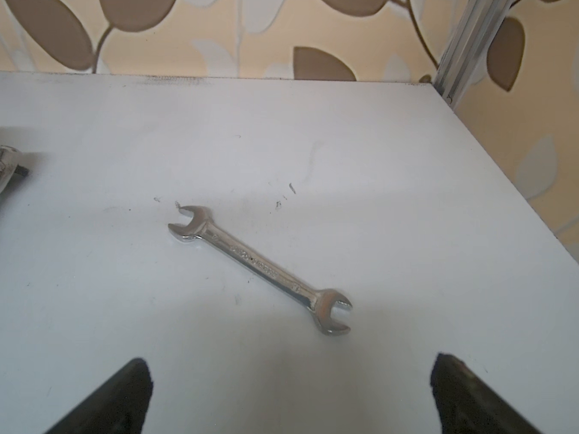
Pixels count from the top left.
The lateral shift required before the jaws line up with the wrench at pixel (319, 300) is 0.02 m to the right.
The forward offset of the wrench at pixel (319, 300) from the gripper's fingertips along the gripper's pointing direction is 0.08 m.
